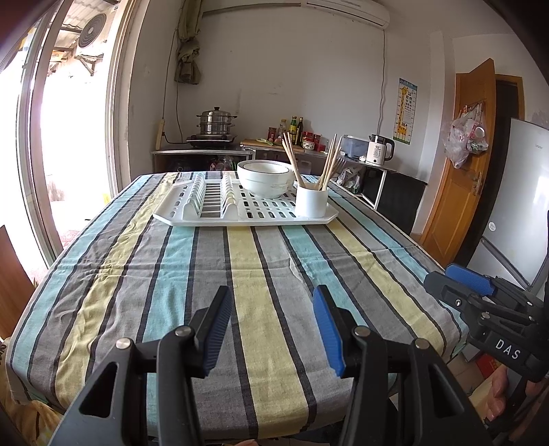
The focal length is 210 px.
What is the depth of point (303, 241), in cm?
37.0
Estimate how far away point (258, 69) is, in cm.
138.3
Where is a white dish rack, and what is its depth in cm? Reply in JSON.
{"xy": [218, 206], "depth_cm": 44.5}
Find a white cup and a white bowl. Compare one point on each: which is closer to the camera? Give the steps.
White cup: pixel (311, 202), depth ≈ 41.9 cm
White bowl: pixel (266, 178), depth ≈ 46.3 cm
Compare the depths: 41.9 < 46.3
Answer: white cup
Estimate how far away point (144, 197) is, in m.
0.477
